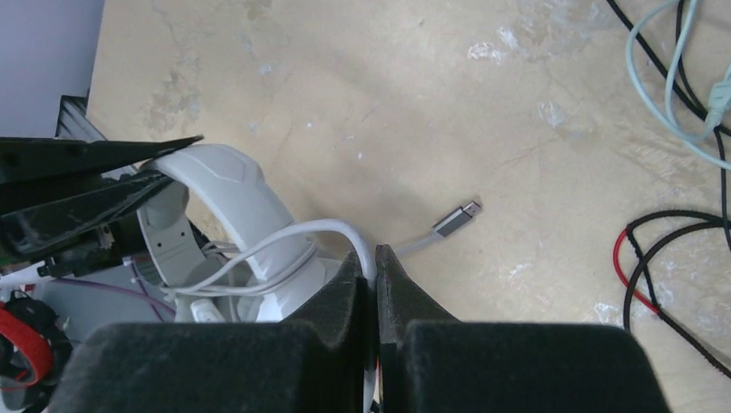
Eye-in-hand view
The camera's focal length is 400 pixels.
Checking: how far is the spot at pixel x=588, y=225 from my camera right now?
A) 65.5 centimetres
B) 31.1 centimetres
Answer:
B
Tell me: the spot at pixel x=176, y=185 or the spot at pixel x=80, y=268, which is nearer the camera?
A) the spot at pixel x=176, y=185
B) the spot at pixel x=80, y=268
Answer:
A
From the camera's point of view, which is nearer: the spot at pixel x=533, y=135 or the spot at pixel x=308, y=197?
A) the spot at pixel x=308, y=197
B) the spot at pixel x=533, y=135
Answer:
B
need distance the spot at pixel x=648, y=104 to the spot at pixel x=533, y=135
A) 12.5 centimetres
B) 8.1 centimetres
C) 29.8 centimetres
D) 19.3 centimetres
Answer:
B
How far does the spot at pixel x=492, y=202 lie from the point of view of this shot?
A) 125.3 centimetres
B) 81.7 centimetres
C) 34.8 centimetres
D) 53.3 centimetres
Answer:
C
